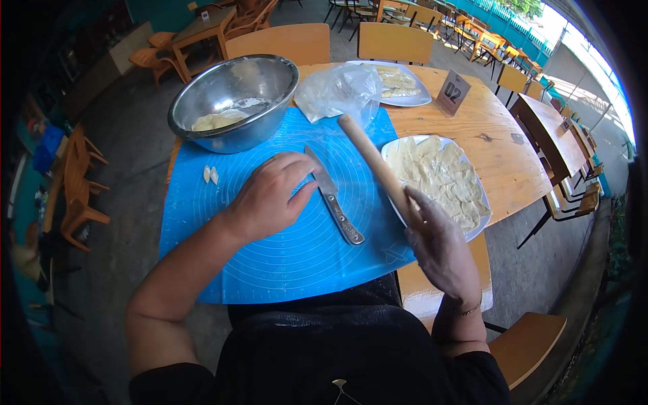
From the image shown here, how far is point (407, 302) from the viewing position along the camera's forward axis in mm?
562

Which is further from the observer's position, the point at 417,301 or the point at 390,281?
the point at 417,301

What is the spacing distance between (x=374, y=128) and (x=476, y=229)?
0.300 metres

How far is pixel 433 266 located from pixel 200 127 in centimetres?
47.6

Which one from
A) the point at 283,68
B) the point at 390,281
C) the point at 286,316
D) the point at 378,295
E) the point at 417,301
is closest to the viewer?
the point at 286,316

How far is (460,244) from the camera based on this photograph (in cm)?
19.8

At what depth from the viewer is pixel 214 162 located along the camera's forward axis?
37.3 cm

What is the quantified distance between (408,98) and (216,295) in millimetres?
615

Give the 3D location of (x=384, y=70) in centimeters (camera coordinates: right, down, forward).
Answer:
(17.1, -39.9, 49.1)

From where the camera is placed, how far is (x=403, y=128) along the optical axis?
1.399ft

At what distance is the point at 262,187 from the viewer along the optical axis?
0.219 m

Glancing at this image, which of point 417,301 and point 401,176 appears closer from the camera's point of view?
point 401,176

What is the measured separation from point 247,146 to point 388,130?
29.9 cm

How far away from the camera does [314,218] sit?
1.105 ft

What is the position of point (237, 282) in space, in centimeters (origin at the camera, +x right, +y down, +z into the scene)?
(-13.7, 11.7, 28.9)

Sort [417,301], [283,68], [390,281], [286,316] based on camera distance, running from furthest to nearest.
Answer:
[417,301] → [390,281] → [283,68] → [286,316]

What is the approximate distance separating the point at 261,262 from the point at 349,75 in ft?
1.101

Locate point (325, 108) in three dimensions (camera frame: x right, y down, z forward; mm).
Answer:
(0, -209, 406)

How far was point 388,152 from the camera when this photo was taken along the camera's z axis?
37.0 cm

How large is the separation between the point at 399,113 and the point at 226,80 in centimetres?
43.8

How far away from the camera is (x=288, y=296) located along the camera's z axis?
0.294 m

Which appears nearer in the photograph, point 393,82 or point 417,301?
point 393,82

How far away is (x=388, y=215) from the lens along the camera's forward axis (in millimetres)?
346
